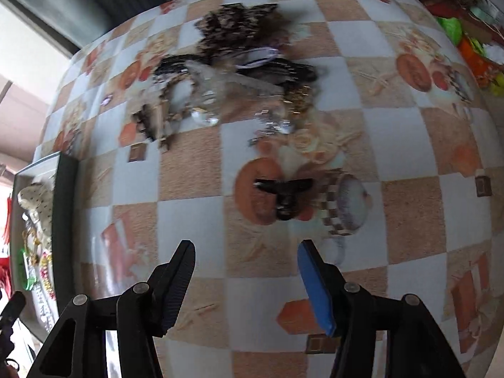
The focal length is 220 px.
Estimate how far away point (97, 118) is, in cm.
24.7
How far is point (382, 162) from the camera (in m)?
0.153
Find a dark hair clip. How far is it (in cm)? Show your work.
Pixel: (283, 192)
Edges: (283, 180), (283, 220)
Apparent size = 220 − 180 = 40 px
Actual size ≈ 2.9 cm
Distance = focal length × actual size / apparent size = 220 × 2.9 / 40 = 15.9 cm
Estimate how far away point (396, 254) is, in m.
0.136
